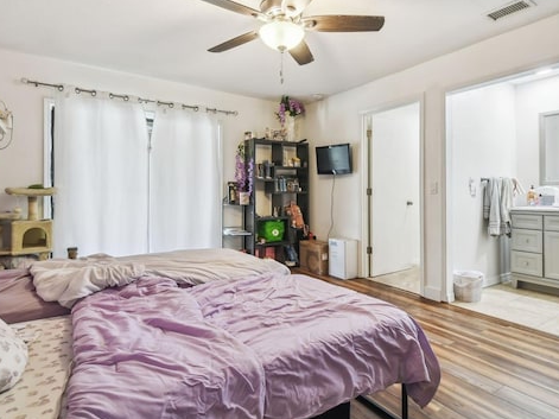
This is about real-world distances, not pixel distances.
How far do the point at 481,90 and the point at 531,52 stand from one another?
4.65 feet

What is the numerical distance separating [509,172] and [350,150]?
2052 millimetres

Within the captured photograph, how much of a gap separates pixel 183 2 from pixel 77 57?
171cm

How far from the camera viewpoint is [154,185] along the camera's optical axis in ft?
13.1

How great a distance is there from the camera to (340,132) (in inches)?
178

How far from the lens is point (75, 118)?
3529 mm

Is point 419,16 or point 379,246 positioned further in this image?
point 379,246

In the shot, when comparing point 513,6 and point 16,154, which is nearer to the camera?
point 513,6

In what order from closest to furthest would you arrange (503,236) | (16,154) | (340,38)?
(340,38) < (16,154) < (503,236)

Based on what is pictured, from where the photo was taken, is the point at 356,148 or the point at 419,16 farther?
the point at 356,148

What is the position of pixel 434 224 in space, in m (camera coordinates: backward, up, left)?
(-3.38, -0.15, -1.60)

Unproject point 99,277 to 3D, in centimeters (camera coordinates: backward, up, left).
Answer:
(-183, -35, 96)

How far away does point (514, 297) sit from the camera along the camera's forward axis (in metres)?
3.56

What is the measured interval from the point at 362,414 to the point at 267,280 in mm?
867

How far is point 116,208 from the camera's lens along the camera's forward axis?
376 cm

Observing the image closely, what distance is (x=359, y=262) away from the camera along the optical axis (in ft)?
14.3

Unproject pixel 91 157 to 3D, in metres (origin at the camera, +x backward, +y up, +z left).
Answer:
(-3.62, 0.57, 2.00)

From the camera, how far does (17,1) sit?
2.36m

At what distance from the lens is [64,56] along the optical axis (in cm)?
334

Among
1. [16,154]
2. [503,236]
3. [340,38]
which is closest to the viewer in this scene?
[340,38]

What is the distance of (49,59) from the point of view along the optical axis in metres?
3.41

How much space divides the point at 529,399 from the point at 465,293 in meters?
1.63

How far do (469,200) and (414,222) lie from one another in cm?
109
